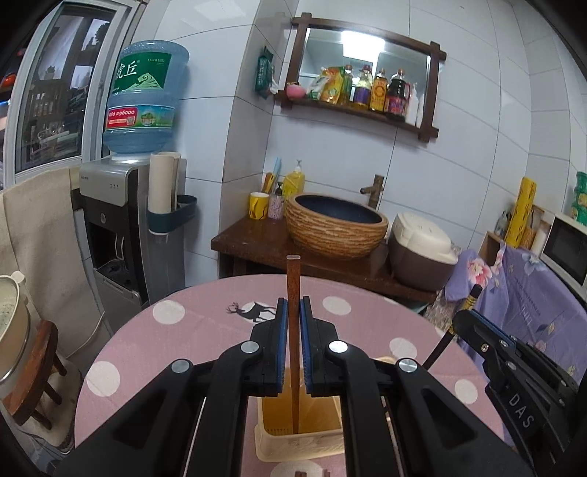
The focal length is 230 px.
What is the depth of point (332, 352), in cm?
7.3
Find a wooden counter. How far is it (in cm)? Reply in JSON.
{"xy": [257, 242], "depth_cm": 76.1}
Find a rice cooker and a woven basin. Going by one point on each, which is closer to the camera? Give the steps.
Rice cooker: pixel (422, 253), depth ≈ 57.5 cm
Woven basin: pixel (336, 226), depth ≈ 65.6 cm
Compare the depths: 57.5 < 65.6
Answer: rice cooker
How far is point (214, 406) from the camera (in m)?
0.046
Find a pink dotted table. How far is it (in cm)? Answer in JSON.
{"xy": [183, 330], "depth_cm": 36.4}
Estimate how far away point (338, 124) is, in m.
0.913
